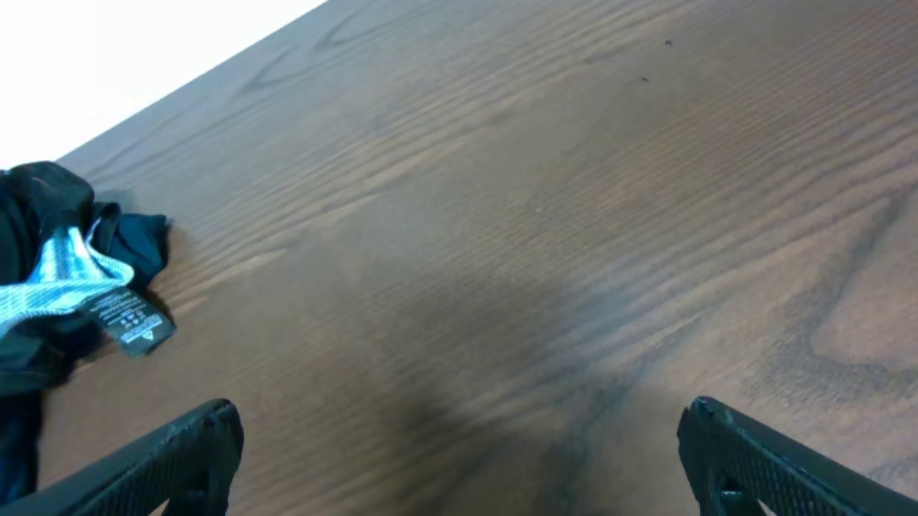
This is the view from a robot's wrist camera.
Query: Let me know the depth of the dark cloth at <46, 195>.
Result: 12.7 inches.
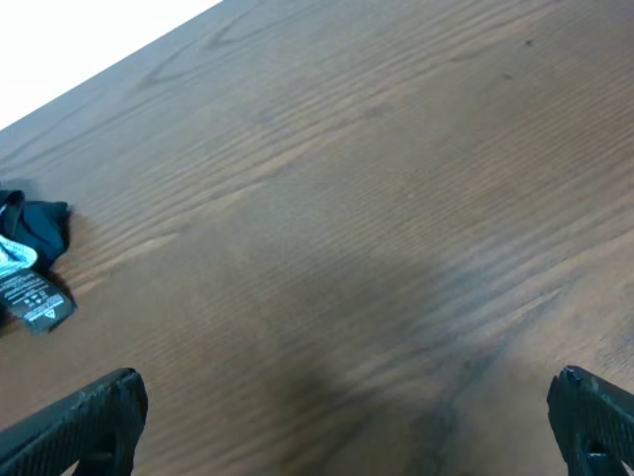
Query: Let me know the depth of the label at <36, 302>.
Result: 11.3 inches.
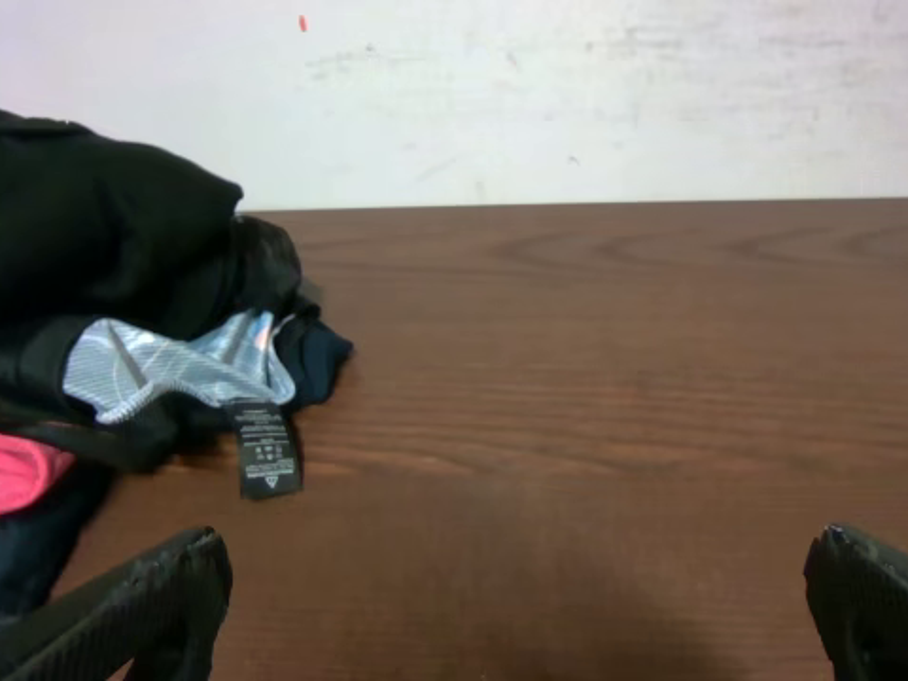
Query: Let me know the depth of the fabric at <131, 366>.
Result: 11.0 inches.
